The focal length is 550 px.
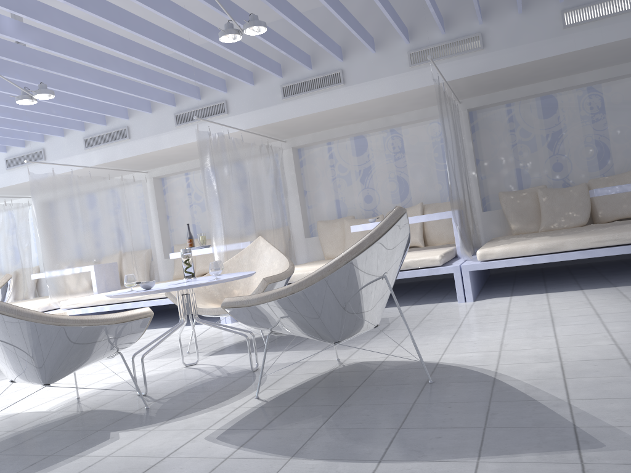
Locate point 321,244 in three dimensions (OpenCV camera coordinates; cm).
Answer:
(8, 10, 679)

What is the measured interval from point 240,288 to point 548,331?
2.20 m

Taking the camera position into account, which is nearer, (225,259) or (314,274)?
(314,274)

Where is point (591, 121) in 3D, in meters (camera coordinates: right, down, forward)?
(2.99, -1.25, 5.93)

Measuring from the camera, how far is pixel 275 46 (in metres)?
4.96

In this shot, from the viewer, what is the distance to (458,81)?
17.6 ft

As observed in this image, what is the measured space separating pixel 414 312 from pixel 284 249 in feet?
8.59

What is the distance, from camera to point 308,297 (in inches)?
86.1

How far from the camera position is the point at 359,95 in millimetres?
5621

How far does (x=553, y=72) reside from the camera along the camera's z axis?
18.3ft

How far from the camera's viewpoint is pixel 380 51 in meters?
5.52

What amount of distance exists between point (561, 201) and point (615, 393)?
4274 millimetres

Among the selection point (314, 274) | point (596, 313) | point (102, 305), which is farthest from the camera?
point (102, 305)

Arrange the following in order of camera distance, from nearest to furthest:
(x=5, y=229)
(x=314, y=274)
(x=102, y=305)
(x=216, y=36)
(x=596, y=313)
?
1. (x=314, y=274)
2. (x=596, y=313)
3. (x=216, y=36)
4. (x=102, y=305)
5. (x=5, y=229)

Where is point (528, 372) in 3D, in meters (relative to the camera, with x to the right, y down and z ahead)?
(0.87, 0.56, 2.24)

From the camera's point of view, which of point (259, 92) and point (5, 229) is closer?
point (259, 92)

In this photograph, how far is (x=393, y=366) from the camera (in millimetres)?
2655

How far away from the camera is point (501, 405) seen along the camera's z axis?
6.25ft

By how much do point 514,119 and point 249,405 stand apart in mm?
5057

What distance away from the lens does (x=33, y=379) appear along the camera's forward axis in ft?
7.72

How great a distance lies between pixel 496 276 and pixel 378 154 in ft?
6.92

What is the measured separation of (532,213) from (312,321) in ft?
14.4

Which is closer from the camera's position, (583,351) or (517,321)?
(583,351)
